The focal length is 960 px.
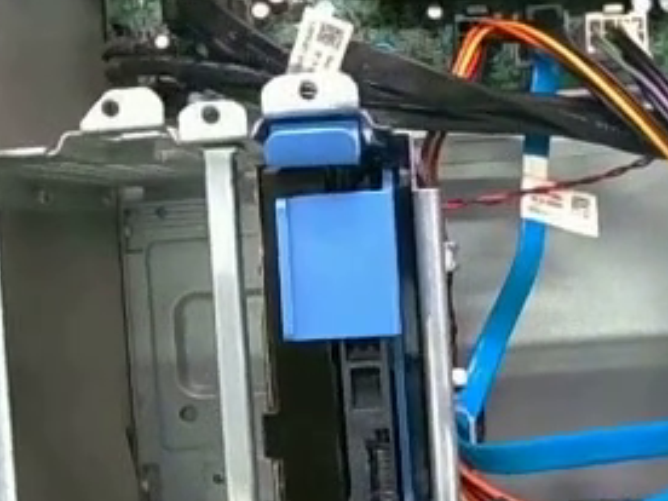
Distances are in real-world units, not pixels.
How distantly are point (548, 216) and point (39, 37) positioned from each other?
141mm

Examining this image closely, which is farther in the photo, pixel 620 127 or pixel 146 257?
pixel 146 257

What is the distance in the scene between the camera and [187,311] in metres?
0.33

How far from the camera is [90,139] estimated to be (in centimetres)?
18.3

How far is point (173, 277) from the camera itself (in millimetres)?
332

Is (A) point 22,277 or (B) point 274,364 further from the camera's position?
(A) point 22,277

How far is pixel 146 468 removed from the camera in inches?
13.17

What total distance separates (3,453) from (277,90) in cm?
7.9

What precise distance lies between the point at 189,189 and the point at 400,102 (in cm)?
10.4

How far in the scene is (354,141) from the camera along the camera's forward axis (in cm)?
17.0

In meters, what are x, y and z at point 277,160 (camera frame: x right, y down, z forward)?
(-0.010, -0.016, 0.170)

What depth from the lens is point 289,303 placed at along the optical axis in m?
0.17

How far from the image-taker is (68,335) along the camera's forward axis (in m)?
0.27

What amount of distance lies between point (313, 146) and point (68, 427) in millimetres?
126

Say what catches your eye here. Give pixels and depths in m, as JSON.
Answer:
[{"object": "disk", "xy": [335, 262], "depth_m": 0.174}, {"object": "cage", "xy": [141, 366], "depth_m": 0.334}]

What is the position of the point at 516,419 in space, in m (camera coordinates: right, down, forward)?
(0.063, 0.058, 0.331)

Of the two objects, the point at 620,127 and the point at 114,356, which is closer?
the point at 620,127

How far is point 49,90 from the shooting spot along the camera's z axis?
0.25 metres
